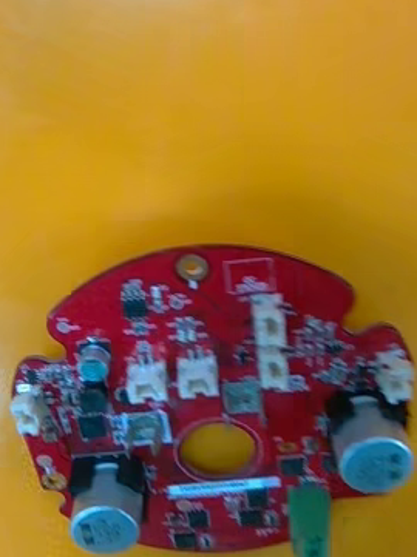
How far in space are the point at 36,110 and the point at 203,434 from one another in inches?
3.24

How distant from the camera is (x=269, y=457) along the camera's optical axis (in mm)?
145

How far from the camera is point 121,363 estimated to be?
0.437ft

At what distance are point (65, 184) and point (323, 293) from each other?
61 millimetres

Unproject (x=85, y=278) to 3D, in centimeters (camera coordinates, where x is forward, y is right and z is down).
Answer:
(14.0, -2.8, 0.0)

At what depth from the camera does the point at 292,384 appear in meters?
0.134

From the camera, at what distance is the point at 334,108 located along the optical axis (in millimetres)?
128

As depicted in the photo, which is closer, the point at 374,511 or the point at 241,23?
the point at 241,23

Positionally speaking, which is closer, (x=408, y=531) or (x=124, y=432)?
(x=124, y=432)

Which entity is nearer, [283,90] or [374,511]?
[283,90]

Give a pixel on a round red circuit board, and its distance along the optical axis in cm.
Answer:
(212, 405), 13.7 cm

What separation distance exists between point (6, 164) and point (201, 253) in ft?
0.157

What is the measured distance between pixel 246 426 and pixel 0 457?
0.066 metres

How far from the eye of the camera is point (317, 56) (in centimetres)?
12.5

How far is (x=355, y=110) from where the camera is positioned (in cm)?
12.8

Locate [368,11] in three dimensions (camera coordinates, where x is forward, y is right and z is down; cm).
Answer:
(12.3, 3.2, -5.3)

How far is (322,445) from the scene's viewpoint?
143 mm

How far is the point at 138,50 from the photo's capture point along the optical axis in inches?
4.94
